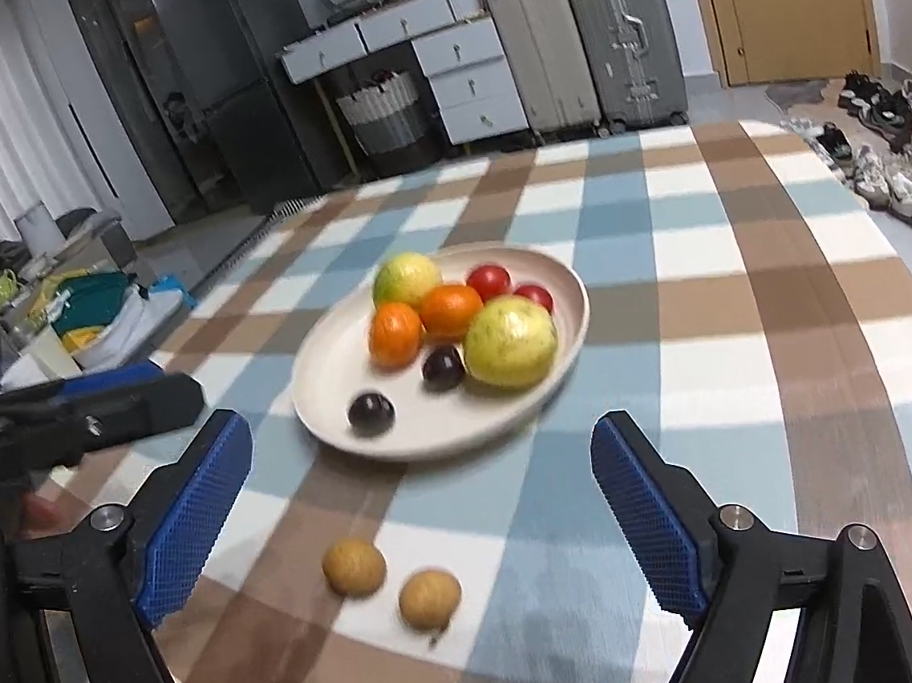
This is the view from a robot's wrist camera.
Q1. If the small tan fruit at pixel (351, 563) stays put, which way does the pale yellow-green fruit at pixel (512, 340) go to reach it, right or left?
A1. left

Q2. From the camera's view, does the pale yellow-green fruit at pixel (512, 340) sit to the right or to the left of the plate at pixel (334, 369)?
A2. right

Q3. quick depth q: does the orange at pixel (449, 307) need to go farther from the cam or closer to the cam to get to the small tan fruit at pixel (351, 563)?
A3. closer

Q4. would the plate at pixel (334, 369) travel farther from the camera or closer to it on its way to the small tan fruit at pixel (351, 563)?
A4. closer

Q5. is the pale yellow-green fruit at pixel (512, 340) more than 10 centimeters across
A5. no

Q6. From what you can see on screen, is the orange at pixel (449, 307) up or down from the small tan fruit at pixel (351, 563)?
A6. up

Q7. In the image, is the small tan fruit at pixel (351, 563) down or up with respect to the plate at pixel (334, 369)?
A7. down

